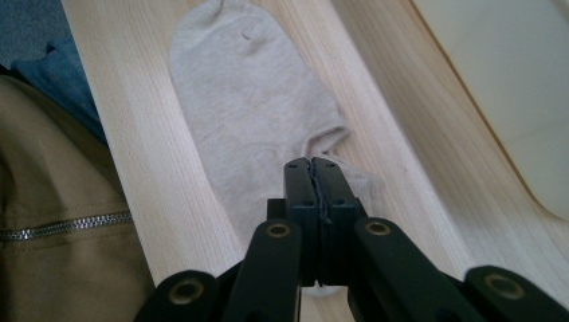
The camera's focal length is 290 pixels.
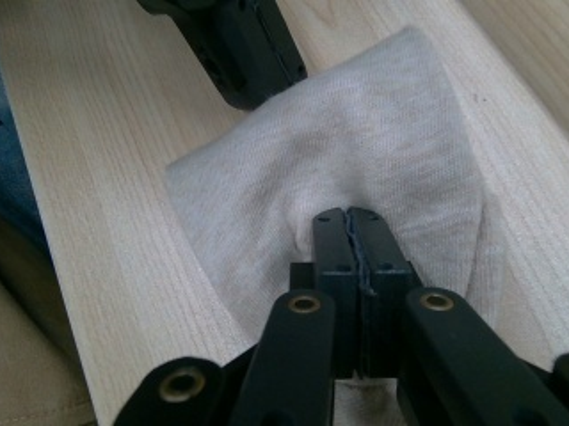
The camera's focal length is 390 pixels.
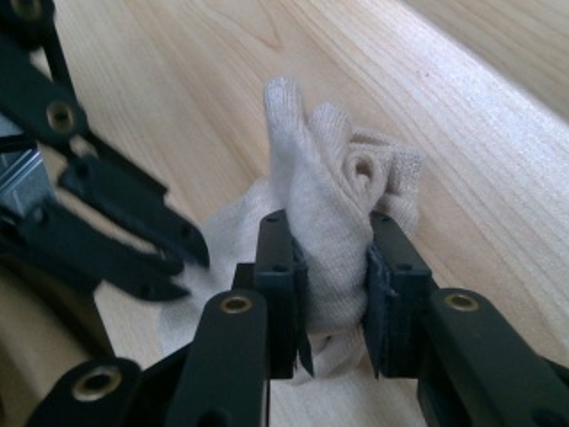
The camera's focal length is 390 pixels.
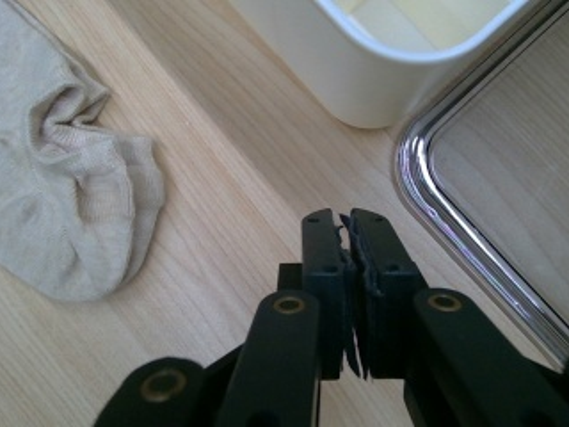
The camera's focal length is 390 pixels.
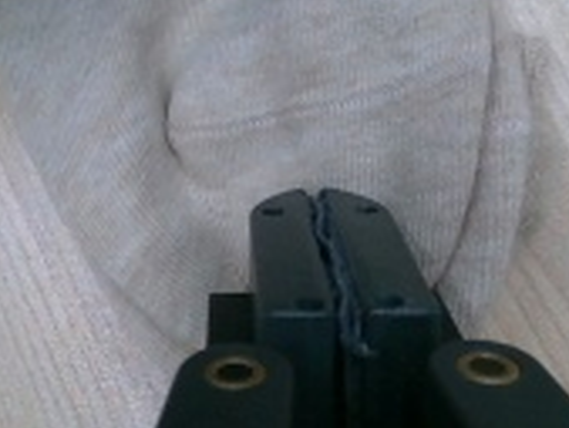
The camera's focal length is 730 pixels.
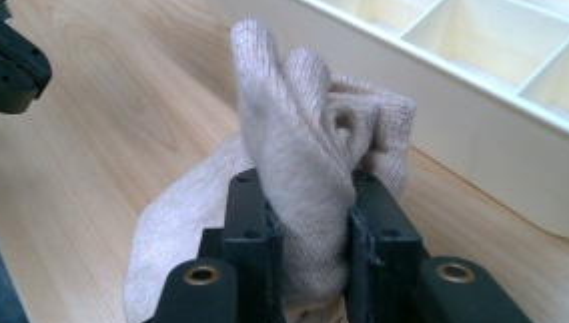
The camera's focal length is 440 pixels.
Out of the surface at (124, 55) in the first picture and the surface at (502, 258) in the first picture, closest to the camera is the surface at (502, 258) in the first picture.
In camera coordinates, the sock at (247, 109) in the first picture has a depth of 18 cm.
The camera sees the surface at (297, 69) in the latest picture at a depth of 9 cm.
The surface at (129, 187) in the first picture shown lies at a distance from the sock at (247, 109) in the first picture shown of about 9 cm.
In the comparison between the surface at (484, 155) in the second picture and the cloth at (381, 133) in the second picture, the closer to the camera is the cloth at (381, 133) in the second picture.
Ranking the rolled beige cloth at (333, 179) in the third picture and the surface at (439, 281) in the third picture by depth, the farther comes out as the surface at (439, 281) in the third picture.
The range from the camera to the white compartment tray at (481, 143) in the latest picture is 17 cm.
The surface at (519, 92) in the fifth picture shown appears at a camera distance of 12 cm.
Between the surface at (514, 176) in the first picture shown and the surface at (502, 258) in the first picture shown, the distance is 5 cm.
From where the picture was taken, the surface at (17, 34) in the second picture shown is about 17 cm away.
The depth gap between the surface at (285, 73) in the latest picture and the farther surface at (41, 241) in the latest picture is 17 cm.
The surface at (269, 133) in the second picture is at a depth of 10 cm.
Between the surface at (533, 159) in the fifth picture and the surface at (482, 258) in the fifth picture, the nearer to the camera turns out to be the surface at (482, 258) in the fifth picture.
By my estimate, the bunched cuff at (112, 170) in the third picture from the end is 18 cm from the camera.
